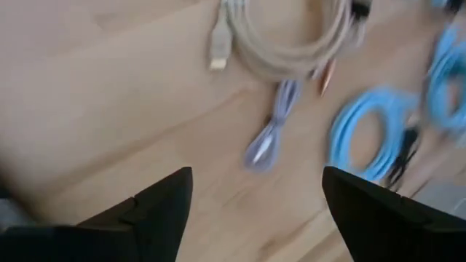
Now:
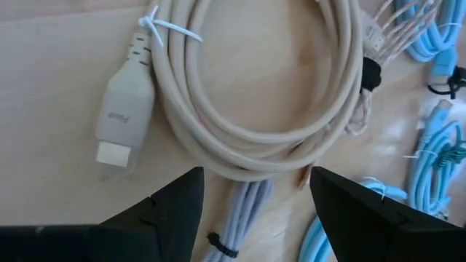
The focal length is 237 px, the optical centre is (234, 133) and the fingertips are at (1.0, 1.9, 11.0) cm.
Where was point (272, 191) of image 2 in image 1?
[301, 88]
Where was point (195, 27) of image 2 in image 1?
[246, 0]
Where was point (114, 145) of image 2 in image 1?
[218, 59]
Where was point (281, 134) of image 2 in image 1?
[299, 48]
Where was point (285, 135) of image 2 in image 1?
[301, 48]
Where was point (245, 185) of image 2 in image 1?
[283, 81]
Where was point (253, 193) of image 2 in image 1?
[288, 85]
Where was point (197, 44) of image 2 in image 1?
[248, 8]
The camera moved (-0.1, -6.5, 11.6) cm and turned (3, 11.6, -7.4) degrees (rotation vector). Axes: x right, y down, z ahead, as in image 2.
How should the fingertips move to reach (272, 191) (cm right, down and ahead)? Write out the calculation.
Same point in image 1: (301, 88)
Lens distortion: small
With the camera's turn undone = (301, 88) rotated by (-3, -11.6, 7.4) degrees = (255, 108)
Parallax in y = 108 - 191 = -83 px
Pixels from centre = 108 - 133 = -25 px
Depth = (focal length * move down - pixels from centre * move ahead) / parallax = (237 * (-6.5) - (-25) * 11.6) / (-83) = (-1540.5 - (-290)) / (-83) = -1250.5 / (-83) = 15.1 cm
Right of the camera = (x - centre x) * depth / focal length = (272 - 234) * 15.1 / 237 = 2.4 cm
Down from the camera = (y - centre y) * depth / focal length = (191 - 133) * 15.1 / 237 = 3.7 cm
Offset = (right, down, depth) - fingertips = (2.4, 3.7, 15.1) - (1.0, 1.9, 11.0) = (1.4, 1.8, 4.1) cm
Between the fingers? no
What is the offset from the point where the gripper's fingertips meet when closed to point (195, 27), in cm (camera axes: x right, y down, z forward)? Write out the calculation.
Same point in image 1: (246, 0)
Lens distortion: small
With the camera's turn undone = (246, 0) rotated by (-3, -11.6, 7.4) degrees = (214, 15)
Parallax in x = 214 - 195 = 19 px
Pixels from centre = 214 - 234 = -20 px
Depth = (focal length * move right - pixels from centre * move ahead) / parallax = (237 * (-0.1) - (-20) * 11.6) / 19 = (-23.7 - (-232)) / 19 = 208.3 / 19 = 11.0 cm
Right of the camera = (x - centre x) * depth / focal length = (195 - 234) * 11.0 / 237 = -1.8 cm
Down from the camera = (y - centre y) * depth / focal length = (27 - 133) * 11.0 / 237 = -4.9 cm
Offset = (right, down, depth) - fingertips = (-1.8, -4.9, 11.0) - (1.0, 1.9, 11.0) = (-2.8, -6.8, 0.0) cm
Between the fingers? no
